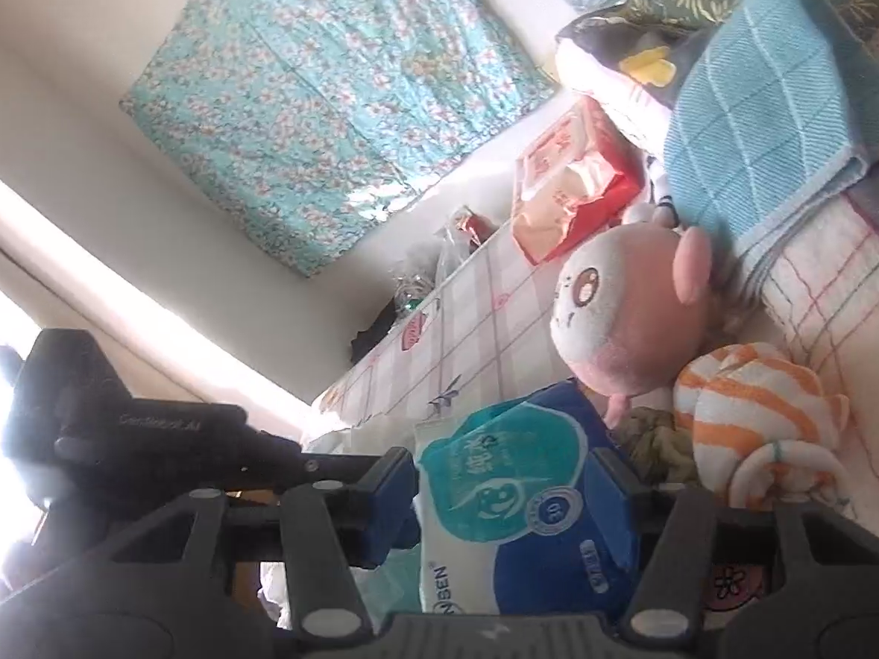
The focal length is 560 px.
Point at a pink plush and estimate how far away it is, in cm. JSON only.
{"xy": [630, 323], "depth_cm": 23.6}
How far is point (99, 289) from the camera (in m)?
1.549
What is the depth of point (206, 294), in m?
1.760
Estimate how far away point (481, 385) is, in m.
0.465
